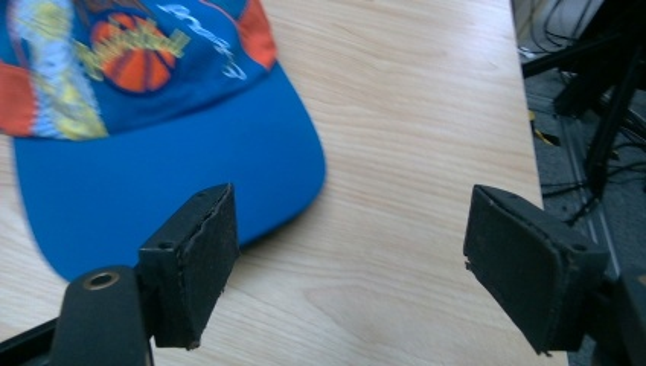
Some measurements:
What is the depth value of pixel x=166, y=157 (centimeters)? about 14.7 centimeters
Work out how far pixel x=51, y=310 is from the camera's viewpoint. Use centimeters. about 13.5 centimeters
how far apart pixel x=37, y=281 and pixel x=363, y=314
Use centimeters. about 14.2 centimeters
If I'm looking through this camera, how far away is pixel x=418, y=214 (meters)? about 0.182 meters
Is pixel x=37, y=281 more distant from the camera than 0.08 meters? yes
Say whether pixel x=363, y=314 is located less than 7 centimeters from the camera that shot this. no
